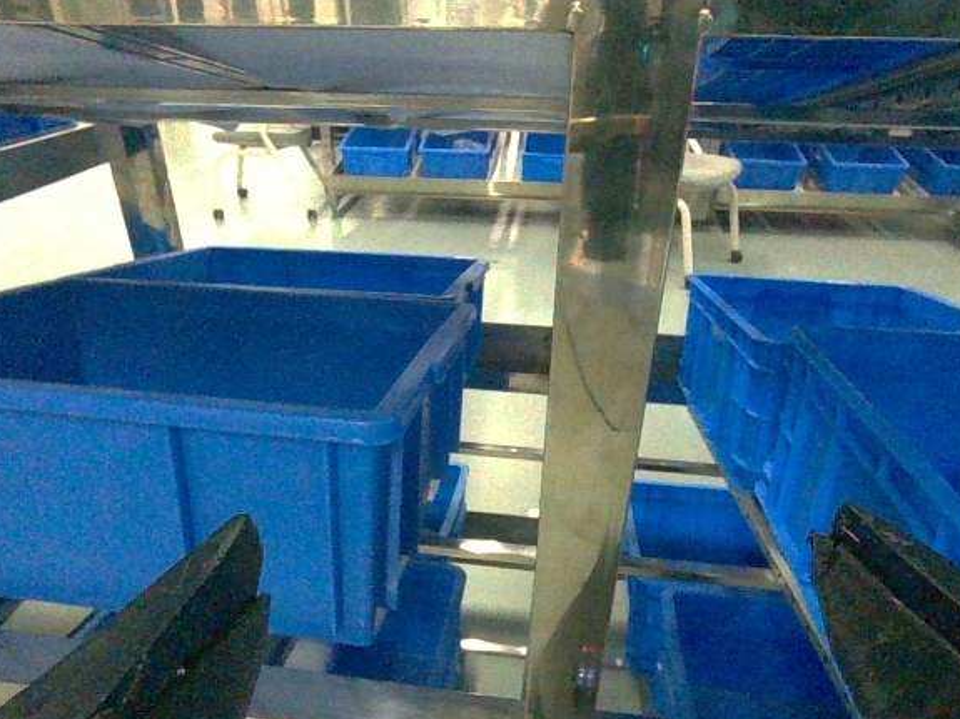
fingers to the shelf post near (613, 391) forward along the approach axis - 0.148 metres
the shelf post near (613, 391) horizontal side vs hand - right
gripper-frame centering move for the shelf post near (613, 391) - right 0.042 metres / down 0.064 metres
